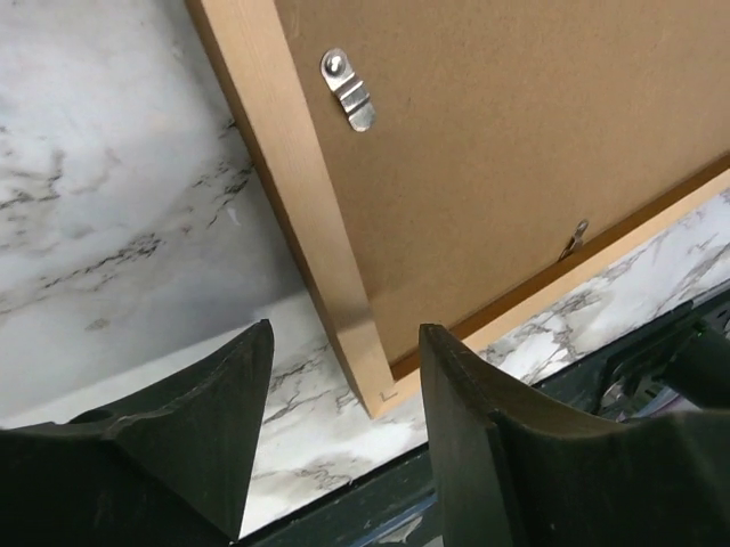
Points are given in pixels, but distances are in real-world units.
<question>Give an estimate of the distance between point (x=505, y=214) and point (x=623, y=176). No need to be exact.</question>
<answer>7 centimetres.</answer>
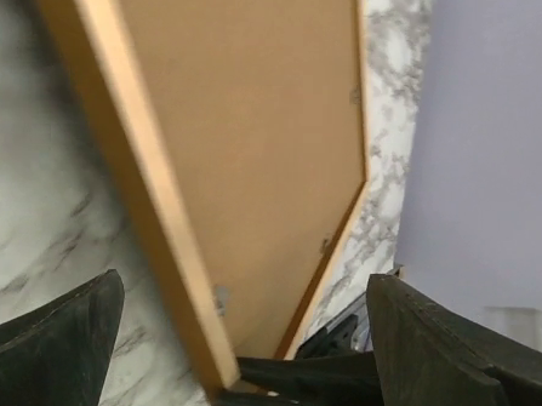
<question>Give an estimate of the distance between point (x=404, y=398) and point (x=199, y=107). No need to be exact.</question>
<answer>18 centimetres.</answer>
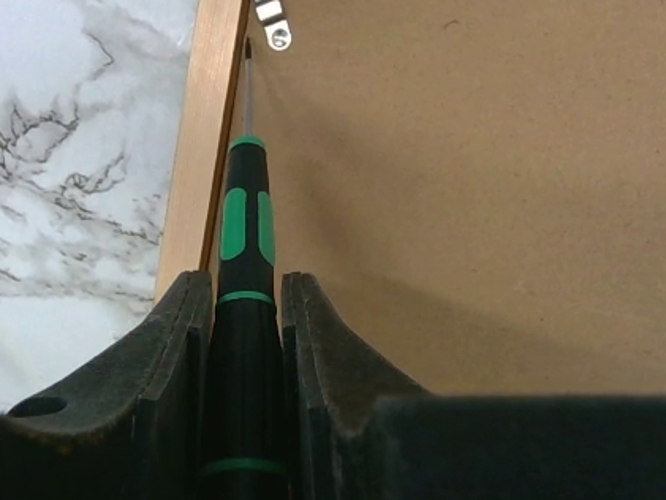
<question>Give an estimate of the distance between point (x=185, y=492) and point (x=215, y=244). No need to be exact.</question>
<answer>11 centimetres.</answer>
